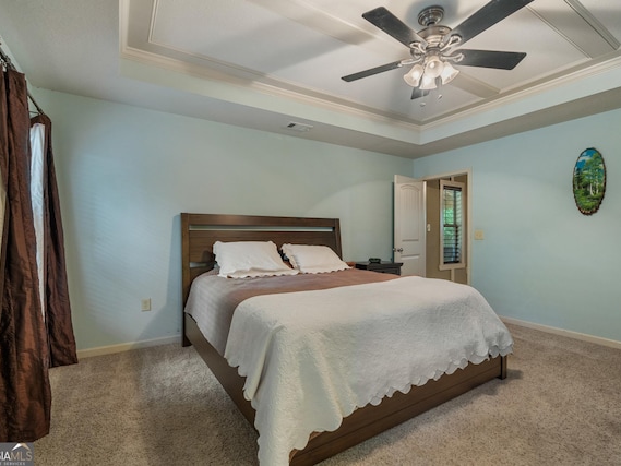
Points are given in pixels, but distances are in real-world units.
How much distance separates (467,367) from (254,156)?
9.56 ft

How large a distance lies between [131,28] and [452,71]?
2242 millimetres

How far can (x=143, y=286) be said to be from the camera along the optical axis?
2980 mm

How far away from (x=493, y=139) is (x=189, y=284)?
406 centimetres

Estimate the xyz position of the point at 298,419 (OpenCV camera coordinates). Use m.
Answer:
(-0.05, 0.81, 1.32)

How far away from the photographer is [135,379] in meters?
2.31

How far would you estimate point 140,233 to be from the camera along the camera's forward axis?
2.96m

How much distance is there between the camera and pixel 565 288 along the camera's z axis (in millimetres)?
3263

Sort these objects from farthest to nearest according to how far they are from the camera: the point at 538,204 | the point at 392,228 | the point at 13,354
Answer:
the point at 392,228 > the point at 538,204 > the point at 13,354

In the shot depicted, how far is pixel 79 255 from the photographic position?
2.72 metres

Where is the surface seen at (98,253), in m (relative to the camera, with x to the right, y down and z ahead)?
(-1.93, 0.19, 2.79)

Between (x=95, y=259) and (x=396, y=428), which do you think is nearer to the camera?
(x=396, y=428)

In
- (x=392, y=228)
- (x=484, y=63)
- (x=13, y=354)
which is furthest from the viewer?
(x=392, y=228)

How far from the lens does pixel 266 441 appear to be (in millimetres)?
1258

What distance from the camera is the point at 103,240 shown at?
2802 mm

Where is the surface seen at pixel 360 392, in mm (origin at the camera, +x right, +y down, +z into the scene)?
(250, 792, 1506)

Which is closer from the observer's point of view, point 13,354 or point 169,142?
point 13,354

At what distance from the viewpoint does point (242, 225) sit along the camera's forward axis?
11.2 feet

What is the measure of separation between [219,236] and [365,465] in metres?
2.47

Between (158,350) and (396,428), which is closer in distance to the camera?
(396,428)

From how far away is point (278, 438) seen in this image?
125 cm

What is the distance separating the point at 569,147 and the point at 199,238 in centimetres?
405

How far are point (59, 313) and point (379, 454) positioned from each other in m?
2.59
